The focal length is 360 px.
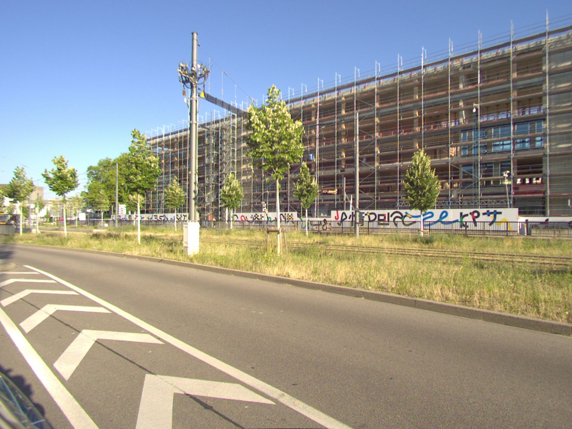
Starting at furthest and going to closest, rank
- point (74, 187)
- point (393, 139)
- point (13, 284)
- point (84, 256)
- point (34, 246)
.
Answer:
point (393, 139)
point (74, 187)
point (34, 246)
point (84, 256)
point (13, 284)

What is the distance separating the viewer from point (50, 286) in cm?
813

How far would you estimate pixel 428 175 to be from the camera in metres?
23.7

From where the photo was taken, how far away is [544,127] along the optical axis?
36.5 meters

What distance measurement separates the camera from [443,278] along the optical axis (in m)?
8.16

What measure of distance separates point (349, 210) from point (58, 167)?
36.0 metres

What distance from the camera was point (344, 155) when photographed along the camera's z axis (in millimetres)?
52295

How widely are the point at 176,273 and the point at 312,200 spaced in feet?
72.4

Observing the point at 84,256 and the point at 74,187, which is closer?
the point at 84,256

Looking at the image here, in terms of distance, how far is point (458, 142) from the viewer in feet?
135

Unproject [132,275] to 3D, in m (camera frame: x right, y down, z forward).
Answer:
(-4.10, 1.56, 9.58)

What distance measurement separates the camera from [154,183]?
20026mm

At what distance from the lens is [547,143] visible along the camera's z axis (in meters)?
36.3

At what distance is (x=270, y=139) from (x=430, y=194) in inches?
589

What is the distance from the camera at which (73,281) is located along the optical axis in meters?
8.83

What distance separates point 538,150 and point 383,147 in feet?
61.0

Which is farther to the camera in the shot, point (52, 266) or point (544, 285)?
point (52, 266)

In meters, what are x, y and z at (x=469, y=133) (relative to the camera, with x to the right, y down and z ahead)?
(21.28, -9.15, 40.97)

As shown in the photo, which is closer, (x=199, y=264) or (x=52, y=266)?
(x=199, y=264)

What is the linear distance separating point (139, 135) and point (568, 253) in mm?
22315

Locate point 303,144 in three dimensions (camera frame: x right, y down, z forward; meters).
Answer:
(0.65, -2.49, 13.10)

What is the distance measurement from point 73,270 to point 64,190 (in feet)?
56.3

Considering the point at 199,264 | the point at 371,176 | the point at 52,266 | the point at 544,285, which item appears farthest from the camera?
the point at 371,176
